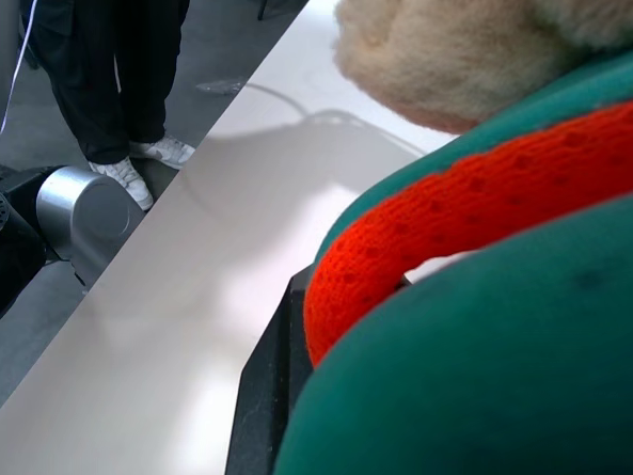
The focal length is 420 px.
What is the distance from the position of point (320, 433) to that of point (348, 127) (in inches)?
13.24

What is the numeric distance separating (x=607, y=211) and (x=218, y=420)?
0.189 meters

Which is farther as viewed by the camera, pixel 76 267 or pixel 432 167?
pixel 76 267

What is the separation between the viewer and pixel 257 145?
0.328 meters

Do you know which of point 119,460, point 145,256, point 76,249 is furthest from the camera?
point 76,249

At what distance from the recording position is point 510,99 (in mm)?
72

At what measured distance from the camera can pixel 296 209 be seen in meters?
0.295

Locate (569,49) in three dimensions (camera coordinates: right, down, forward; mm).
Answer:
(40, -30, 66)

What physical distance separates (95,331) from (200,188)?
0.118 meters

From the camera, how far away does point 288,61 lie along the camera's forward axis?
0.415m

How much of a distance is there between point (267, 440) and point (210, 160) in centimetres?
26.9

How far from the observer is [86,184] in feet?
1.114

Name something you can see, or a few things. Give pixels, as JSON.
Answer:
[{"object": "orange mesh strap", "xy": [475, 217]}]

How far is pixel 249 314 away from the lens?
235 millimetres

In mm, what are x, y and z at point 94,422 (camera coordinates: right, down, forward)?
(-99, 83, 184)

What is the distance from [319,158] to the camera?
0.336 metres

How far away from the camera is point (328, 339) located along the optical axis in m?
0.066

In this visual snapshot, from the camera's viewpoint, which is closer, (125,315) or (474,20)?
(474,20)
